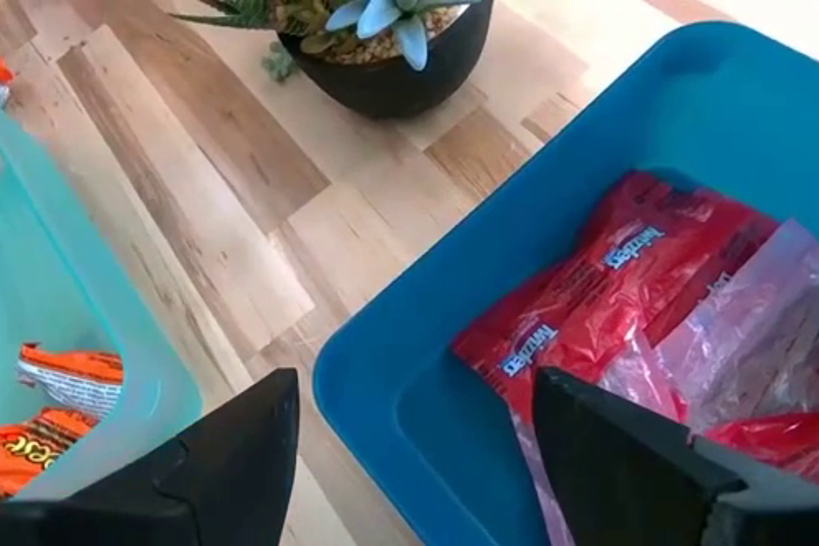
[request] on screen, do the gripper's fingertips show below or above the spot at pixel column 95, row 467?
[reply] The gripper's fingertips appear above the spot at pixel column 95, row 467 in the shot.
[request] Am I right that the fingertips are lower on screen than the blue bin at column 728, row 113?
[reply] Yes.
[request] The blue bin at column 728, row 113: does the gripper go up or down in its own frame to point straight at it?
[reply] It's up.
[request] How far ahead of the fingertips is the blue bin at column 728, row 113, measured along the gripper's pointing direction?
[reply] 10.6 centimeters.
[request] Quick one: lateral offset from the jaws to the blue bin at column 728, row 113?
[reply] Estimate: 11.6 centimeters right.
